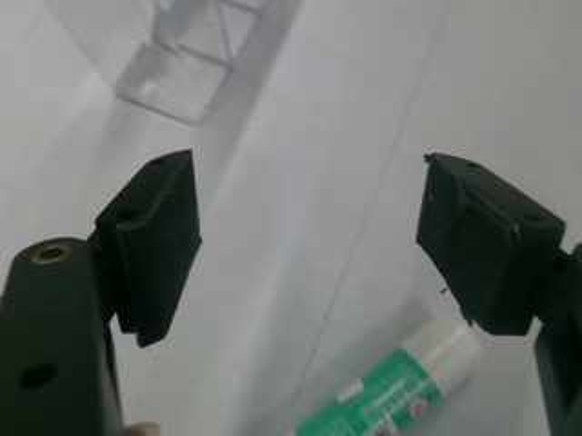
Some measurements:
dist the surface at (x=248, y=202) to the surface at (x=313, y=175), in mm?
38 mm
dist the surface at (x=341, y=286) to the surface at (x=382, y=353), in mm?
36 mm
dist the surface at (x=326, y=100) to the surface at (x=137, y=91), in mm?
111 mm
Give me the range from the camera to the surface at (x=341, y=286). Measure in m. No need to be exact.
0.19 m
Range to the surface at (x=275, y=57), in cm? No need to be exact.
23 cm
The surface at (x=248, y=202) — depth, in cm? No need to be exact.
21 cm
